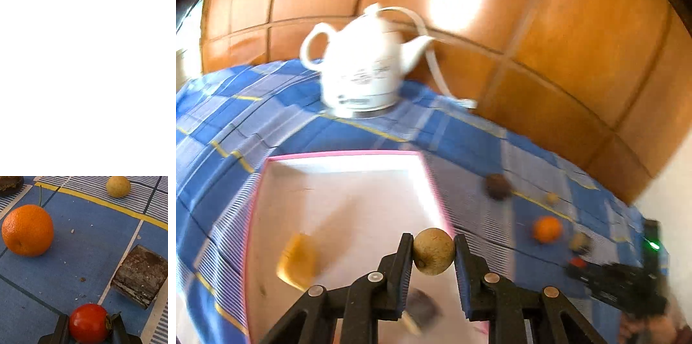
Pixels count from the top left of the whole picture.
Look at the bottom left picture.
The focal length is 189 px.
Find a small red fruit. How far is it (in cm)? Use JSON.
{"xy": [89, 324], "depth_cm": 10.5}
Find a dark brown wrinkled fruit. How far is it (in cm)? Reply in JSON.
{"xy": [6, 181], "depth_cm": 17.3}
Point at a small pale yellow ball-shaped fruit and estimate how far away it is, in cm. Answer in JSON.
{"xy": [118, 186], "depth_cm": 16.4}
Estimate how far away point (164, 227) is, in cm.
15.5
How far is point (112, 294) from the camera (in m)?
0.13
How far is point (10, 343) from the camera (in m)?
0.12
